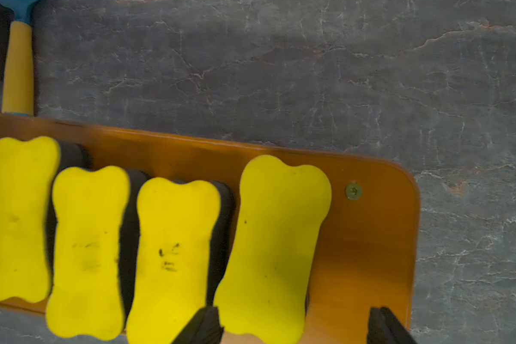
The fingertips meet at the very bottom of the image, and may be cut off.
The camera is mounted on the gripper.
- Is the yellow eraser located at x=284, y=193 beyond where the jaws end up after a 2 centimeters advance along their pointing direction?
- Yes.
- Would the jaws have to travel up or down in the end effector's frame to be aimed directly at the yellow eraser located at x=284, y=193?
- Up.
